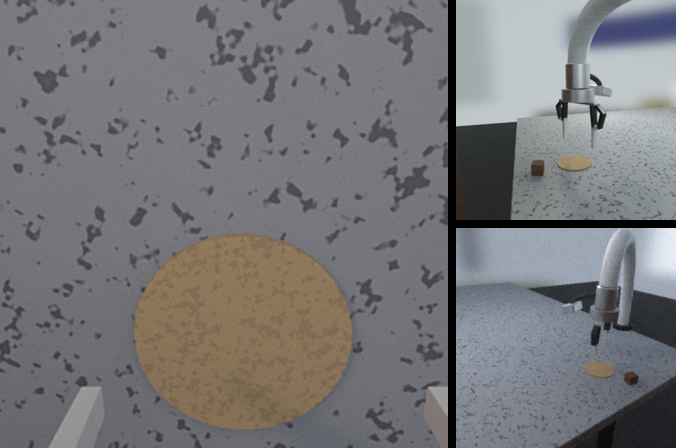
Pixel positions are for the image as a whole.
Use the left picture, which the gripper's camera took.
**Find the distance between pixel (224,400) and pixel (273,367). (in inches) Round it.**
About 1in.

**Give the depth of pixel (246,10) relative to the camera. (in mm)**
It's 156mm away.

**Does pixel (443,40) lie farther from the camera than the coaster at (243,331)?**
No.

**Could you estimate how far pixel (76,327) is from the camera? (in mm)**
It's 194mm away.

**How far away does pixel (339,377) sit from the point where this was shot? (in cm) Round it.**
The camera is 19cm from pixel (339,377).

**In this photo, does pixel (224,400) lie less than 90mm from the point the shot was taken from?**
No.

